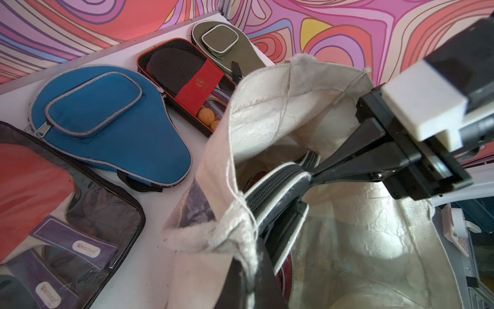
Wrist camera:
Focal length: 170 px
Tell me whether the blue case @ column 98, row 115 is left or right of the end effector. left
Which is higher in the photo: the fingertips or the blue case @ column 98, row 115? The blue case @ column 98, row 115.
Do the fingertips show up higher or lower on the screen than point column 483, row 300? Higher.
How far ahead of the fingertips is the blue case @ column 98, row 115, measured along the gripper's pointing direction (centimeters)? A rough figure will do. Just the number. 24
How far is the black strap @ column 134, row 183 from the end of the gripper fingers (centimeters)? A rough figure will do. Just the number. 30
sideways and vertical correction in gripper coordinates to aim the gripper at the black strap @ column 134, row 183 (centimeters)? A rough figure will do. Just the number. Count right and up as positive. (-21, -10)
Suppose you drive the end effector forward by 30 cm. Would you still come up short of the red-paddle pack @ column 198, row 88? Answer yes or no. Yes.
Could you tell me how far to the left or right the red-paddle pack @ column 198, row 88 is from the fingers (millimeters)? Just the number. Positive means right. -123
